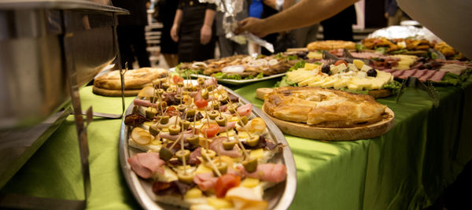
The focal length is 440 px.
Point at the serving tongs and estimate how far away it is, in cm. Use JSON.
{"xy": [422, 86], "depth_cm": 120.0}
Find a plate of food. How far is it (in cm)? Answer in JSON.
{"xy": [327, 113], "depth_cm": 97.2}
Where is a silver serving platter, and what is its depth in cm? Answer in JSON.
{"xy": [234, 80], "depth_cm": 139.6}
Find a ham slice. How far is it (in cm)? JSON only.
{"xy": [267, 172], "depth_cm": 74.5}
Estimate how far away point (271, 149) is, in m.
0.828
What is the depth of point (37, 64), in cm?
63.2
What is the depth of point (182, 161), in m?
0.773
